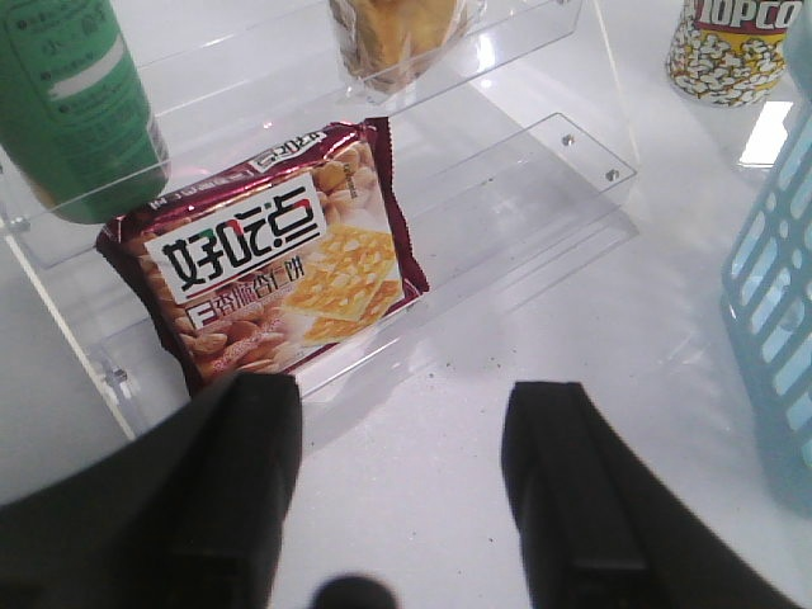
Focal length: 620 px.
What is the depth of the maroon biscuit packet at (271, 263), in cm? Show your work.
Physical size ≈ 13.6 cm
Opposite edges: (151, 317), (398, 208)
Apparent size = √((398 - 151)² + (317 - 208)²) = 270 px
Distance = focal length · physical size / apparent size = 620 · 13.6 / 270 = 31.2 cm
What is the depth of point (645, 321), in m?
0.393
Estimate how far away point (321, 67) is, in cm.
54.8
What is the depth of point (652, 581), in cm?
7.0
